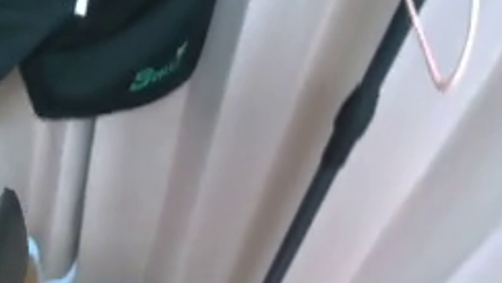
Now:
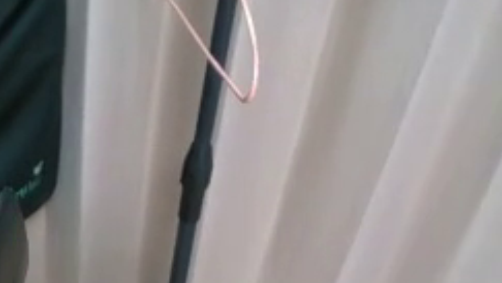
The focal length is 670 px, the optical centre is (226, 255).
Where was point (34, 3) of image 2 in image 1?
out of view
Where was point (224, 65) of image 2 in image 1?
[420, 11]
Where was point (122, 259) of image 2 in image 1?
[252, 166]
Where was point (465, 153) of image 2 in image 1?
out of view
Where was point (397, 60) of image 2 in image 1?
out of view
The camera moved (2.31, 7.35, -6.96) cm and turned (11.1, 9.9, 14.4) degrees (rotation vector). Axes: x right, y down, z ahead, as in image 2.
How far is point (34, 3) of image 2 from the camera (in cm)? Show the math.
Match in image 1: out of view, so can't triangulate
Estimated depth ≈ 77.7 cm
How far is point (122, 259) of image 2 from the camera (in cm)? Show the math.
Match in image 1: (252, 166)
Lens distortion: small
Corrected for the turn = (252, 166) rotated by (-11.1, -9.9, -14.4) degrees = (130, 306)
Disparity in y = 306 − 259 = 47 px
Pixels from centre = 306 − 255 = 51 px
Depth = (focal length × move down − pixels from centre × move ahead) / disparity = (670 × 7.35 − 51 × (-6.96)) / 47 = (4924.5 − (-354.96)) / 47 = 5279.46 / 47 = 112.3 cm
